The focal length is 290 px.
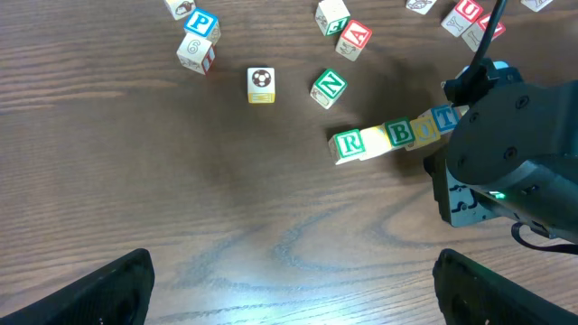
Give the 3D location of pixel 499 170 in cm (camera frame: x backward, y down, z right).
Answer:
(-14.0, 0.3, 10.0)

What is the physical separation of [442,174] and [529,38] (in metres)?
0.324

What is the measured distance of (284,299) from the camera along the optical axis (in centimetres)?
31.2

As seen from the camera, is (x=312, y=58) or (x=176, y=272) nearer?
(x=176, y=272)

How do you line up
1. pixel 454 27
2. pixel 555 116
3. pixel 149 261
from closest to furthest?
pixel 149 261 < pixel 555 116 < pixel 454 27

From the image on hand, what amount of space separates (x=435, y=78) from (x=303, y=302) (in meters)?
0.321

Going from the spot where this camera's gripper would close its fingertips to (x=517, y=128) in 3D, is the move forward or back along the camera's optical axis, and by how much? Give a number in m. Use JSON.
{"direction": "forward", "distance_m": 0.045}

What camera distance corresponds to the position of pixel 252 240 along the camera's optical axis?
320 mm

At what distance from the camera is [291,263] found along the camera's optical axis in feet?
1.050

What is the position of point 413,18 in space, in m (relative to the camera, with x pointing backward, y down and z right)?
(-0.396, -0.196, 0.165)

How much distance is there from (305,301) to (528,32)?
1.546ft

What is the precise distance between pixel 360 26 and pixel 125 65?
0.282 meters

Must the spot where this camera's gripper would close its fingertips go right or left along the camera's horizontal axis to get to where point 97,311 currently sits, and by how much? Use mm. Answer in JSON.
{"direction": "left", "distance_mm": 49}

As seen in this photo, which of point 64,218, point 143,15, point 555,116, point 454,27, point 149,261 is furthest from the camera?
point 454,27

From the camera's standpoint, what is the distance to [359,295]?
32.1cm

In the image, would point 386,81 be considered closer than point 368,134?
No

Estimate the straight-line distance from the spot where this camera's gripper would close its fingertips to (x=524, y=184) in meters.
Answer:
0.114

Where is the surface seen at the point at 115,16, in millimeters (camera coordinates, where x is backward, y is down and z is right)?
(-355, -179, -216)

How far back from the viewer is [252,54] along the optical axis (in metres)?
0.362

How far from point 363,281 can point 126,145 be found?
304 millimetres

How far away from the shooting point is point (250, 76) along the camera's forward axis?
32.4 centimetres

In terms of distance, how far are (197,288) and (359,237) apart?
0.604ft

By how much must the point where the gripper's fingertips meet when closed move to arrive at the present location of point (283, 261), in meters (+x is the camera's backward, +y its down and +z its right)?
(-0.224, 0.073, -0.008)

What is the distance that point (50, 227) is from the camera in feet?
0.994

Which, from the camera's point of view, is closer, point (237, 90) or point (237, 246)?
point (237, 246)

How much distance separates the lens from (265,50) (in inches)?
14.37

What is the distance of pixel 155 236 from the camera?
31.1 cm
